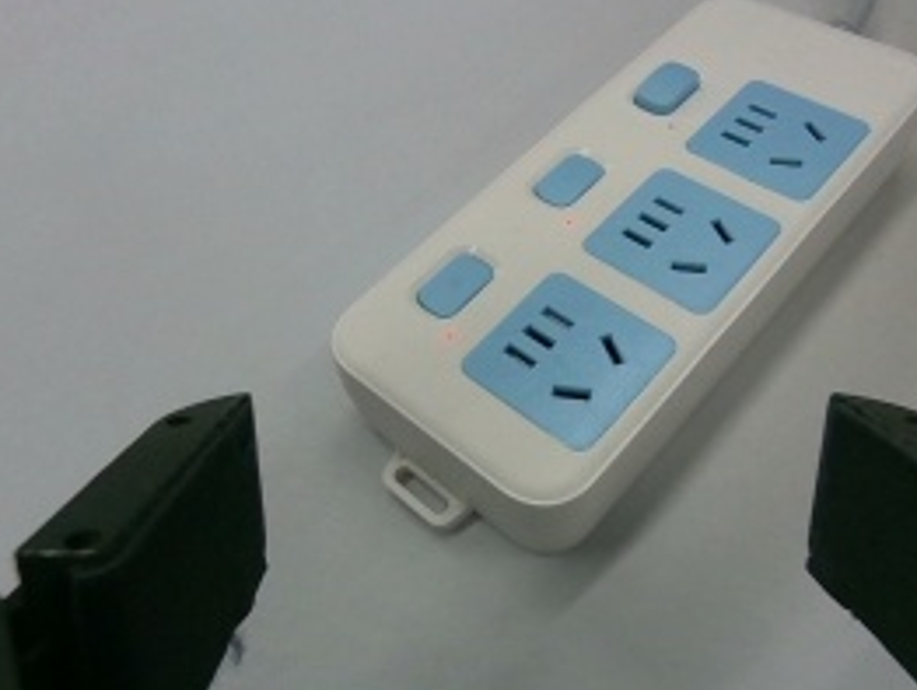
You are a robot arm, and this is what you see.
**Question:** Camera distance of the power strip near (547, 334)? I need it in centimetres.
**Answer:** 16.7

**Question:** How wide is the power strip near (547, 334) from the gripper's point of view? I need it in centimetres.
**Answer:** 7.3

